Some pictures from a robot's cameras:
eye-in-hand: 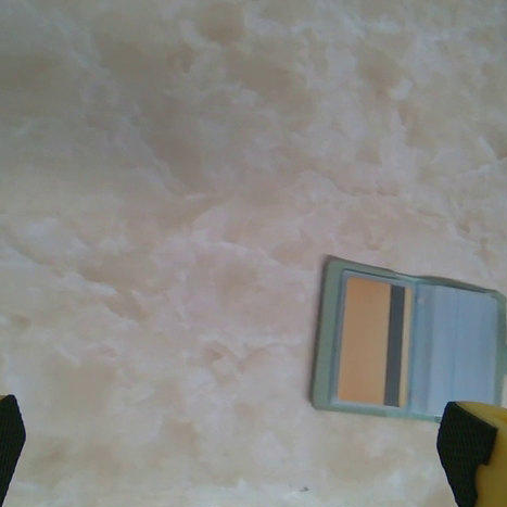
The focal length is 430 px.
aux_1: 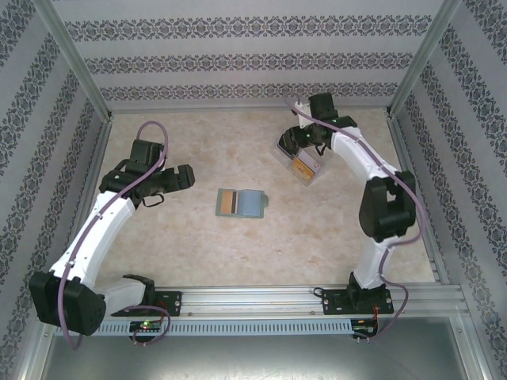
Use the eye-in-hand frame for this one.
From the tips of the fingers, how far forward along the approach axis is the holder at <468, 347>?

Approx. 19 cm.

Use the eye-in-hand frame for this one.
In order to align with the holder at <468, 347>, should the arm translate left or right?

Right.

